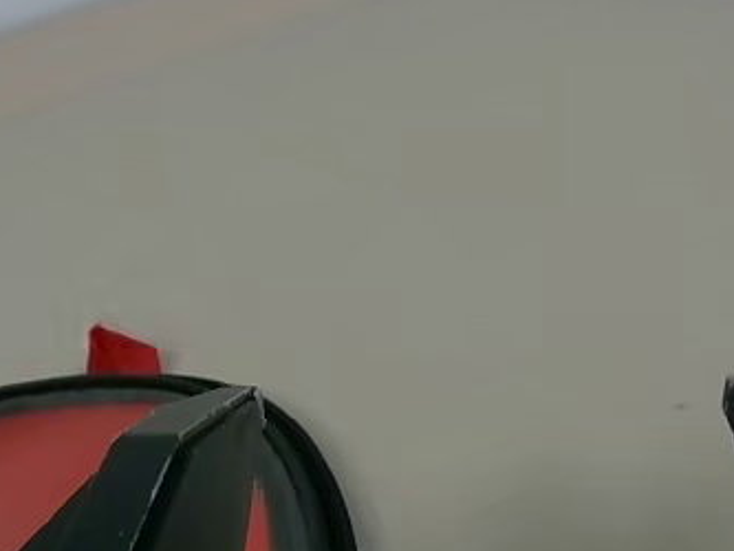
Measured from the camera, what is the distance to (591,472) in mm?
191

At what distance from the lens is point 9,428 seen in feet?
0.759

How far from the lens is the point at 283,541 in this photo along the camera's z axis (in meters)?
0.191

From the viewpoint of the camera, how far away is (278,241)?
304mm

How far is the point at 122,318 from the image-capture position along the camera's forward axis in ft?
0.937

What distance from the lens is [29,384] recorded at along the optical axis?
0.244 metres

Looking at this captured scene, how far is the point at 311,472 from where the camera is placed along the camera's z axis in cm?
20.9

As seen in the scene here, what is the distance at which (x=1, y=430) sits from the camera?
0.763ft

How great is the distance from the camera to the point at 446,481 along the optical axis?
0.654ft
